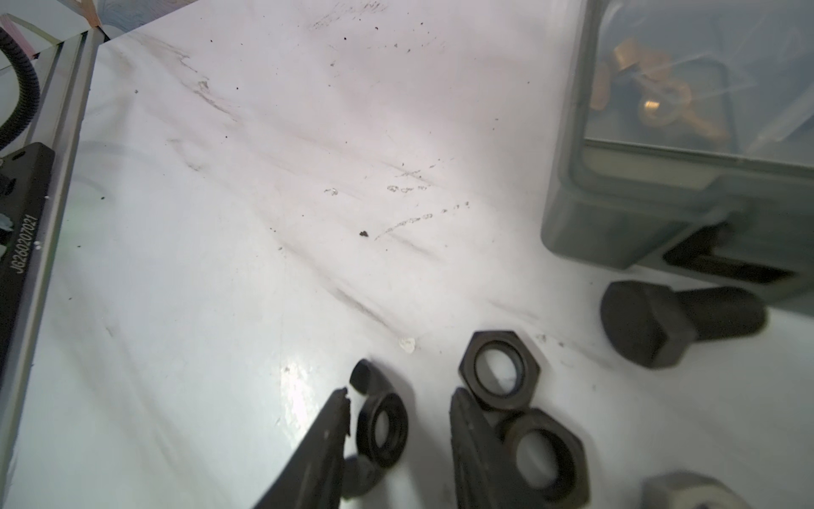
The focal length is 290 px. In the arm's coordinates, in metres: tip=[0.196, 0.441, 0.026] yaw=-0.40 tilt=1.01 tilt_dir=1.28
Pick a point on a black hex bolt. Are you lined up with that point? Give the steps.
Black hex bolt: pixel (675, 325)
Where the gripper would land, going straight down: (394, 403)
Error right in the image ≈ 0.084 m
Error up in the image ≈ 0.016 m
Image right, in the arm's axes = (cos(yaw), sin(yaw)) = (cos(-0.40), sin(-0.40)) = (0.921, -0.389)
Image up, in the arm's axes = (-sin(yaw), cos(yaw)) = (0.389, 0.921)
Move = error right × image right + error up × image up = 0.084 × (0.921, -0.389) + 0.016 × (0.389, 0.921) = (0.084, -0.018) m
New position = tip + move = (0.196, 0.441) + (0.084, -0.018) = (0.280, 0.423) m
Distance to move = √(0.084² + (-0.018)²) = 0.086 m
Lined up (within 0.02 m)? 0.086 ≥ 0.02, so no
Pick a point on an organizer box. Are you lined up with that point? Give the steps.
Organizer box: pixel (617, 211)
Where the gripper would land, going straight down: (394, 403)
Error right in the image ≈ 0.071 m
Error up in the image ≈ 0.043 m
Image right, in the arm's axes = (cos(yaw), sin(yaw)) = (cos(-0.40), sin(-0.40)) = (0.921, -0.389)
Image up, in the arm's axes = (-sin(yaw), cos(yaw)) = (0.389, 0.921)
Move = error right × image right + error up × image up = 0.071 × (0.921, -0.389) + 0.043 × (0.389, 0.921) = (0.082, 0.012) m
New position = tip + move = (0.196, 0.441) + (0.082, 0.012) = (0.278, 0.453) m
Distance to move = √(0.082² + 0.012²) = 0.083 m
Lined up (within 0.02 m)? 0.083 ≥ 0.02, so no
